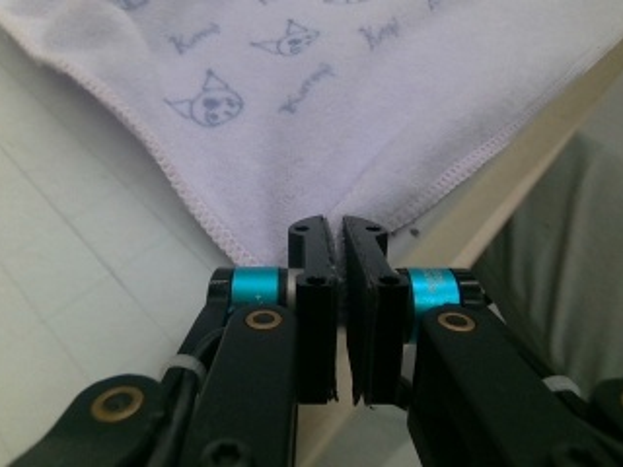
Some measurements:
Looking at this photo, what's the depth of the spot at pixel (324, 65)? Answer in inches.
6.3 in.

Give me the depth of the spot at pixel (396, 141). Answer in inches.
5.4 in.

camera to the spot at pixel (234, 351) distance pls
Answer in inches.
2.4 in.

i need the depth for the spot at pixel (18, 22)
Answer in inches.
6.0 in.

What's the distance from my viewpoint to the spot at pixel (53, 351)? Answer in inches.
4.0 in.

